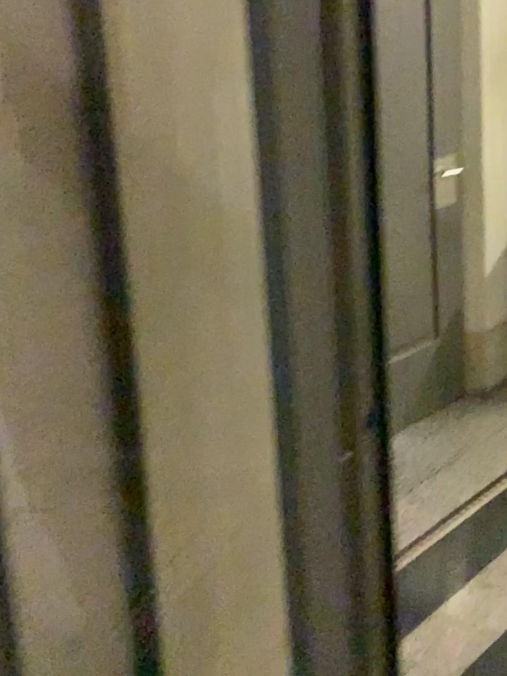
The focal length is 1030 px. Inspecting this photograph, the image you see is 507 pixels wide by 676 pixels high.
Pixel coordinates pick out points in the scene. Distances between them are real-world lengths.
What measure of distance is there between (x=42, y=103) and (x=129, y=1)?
28cm

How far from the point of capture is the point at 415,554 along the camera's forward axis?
3189mm

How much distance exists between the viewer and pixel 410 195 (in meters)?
3.98

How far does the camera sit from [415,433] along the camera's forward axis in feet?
13.7

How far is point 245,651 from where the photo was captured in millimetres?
2099

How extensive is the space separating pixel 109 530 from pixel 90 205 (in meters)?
0.56

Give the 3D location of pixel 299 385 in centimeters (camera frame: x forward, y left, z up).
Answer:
(120, -5, -5)

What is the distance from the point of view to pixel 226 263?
5.91ft

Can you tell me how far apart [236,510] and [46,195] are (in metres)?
0.78

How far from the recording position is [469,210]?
4.16m

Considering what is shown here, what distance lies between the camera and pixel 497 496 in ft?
11.6

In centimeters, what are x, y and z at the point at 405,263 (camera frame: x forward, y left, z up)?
(405, -60, 29)

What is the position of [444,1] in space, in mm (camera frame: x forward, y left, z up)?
(3831, -732, 1291)

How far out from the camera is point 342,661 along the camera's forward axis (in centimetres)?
134

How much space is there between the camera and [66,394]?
162cm
